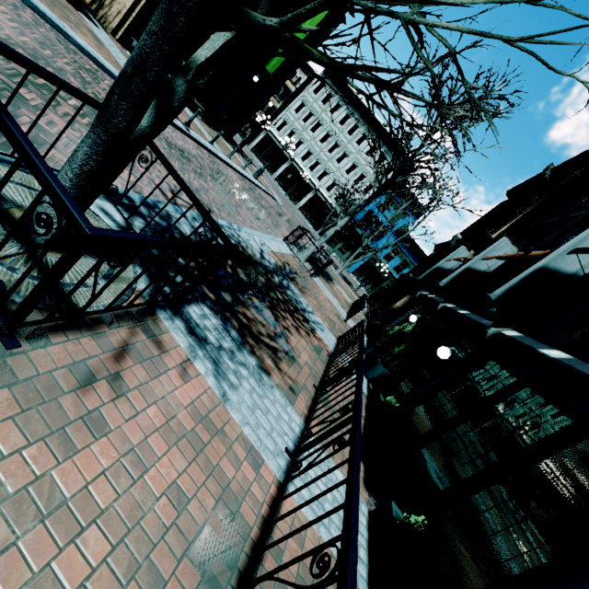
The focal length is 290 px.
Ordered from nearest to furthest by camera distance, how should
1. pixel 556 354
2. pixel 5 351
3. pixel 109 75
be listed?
pixel 5 351
pixel 556 354
pixel 109 75

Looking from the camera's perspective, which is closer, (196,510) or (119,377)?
(196,510)

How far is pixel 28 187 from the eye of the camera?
9.91ft

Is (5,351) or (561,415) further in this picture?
(561,415)

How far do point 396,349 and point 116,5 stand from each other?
57.3 feet

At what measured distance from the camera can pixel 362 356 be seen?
5387 millimetres

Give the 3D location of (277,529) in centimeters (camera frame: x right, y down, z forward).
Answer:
(-16, 221, 277)

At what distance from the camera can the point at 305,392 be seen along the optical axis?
510 centimetres

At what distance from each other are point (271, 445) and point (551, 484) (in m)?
3.47

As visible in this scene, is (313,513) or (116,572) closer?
(116,572)

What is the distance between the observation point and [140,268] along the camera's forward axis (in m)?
3.64

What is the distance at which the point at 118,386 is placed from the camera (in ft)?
7.96

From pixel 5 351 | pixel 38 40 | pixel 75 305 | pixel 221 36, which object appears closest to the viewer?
pixel 5 351

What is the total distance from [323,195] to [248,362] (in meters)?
34.9

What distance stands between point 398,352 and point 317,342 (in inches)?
114

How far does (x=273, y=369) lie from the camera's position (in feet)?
15.5

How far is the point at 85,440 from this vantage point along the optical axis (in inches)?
78.2

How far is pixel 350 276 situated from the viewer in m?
35.2

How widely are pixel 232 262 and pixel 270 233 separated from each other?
660 cm

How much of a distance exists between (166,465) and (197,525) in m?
0.50

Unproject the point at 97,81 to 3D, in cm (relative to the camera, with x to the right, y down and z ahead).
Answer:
(-497, -537, 742)

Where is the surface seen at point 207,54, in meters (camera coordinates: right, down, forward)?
(-0.73, -2.01, 2.47)

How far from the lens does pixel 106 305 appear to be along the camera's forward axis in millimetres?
2826
